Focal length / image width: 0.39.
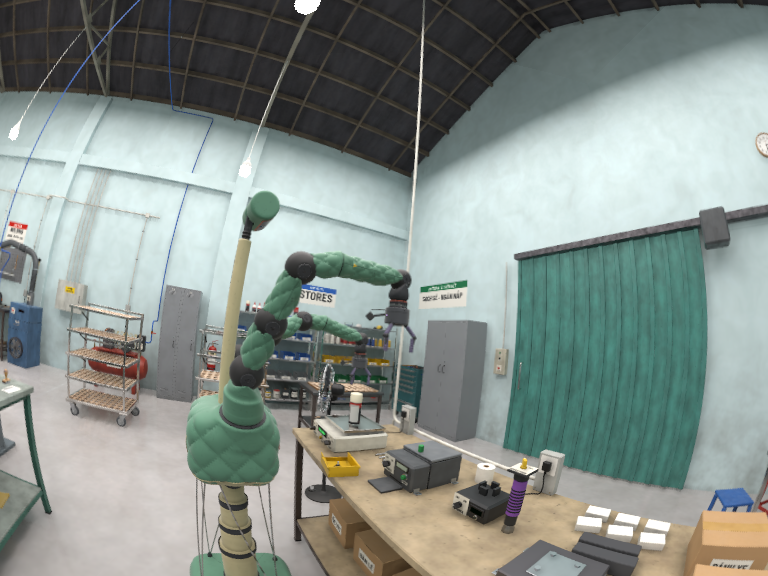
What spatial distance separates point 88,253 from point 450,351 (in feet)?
20.847

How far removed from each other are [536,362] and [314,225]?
4.574 m

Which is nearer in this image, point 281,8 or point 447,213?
point 281,8

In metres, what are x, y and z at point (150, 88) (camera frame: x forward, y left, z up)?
(3.773, 4.662, 3.983)

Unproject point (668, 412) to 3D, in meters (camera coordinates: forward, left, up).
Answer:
(1.856, -2.835, -1.241)

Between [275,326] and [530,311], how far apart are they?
142.66 inches

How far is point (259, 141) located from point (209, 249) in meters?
2.333

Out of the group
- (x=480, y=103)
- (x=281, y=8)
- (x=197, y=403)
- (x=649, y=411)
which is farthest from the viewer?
(x=480, y=103)

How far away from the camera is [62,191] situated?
9.731ft

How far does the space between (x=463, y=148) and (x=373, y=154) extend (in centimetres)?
209.7

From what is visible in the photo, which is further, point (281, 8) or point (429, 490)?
point (281, 8)

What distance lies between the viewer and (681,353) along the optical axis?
74.17 inches

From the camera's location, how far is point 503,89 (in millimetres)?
4619

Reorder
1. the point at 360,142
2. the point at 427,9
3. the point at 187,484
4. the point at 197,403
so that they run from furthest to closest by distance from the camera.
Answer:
the point at 360,142, the point at 427,9, the point at 187,484, the point at 197,403

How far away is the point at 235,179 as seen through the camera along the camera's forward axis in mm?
4941

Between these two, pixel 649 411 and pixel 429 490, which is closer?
pixel 429 490

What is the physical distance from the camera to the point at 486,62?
4.487 metres

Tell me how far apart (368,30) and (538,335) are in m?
5.565

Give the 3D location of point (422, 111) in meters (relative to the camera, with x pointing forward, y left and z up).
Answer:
(5.520, -0.804, 3.686)

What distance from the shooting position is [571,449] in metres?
2.693

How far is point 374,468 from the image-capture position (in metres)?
1.184

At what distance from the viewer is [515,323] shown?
12.949 feet

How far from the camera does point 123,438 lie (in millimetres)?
1991
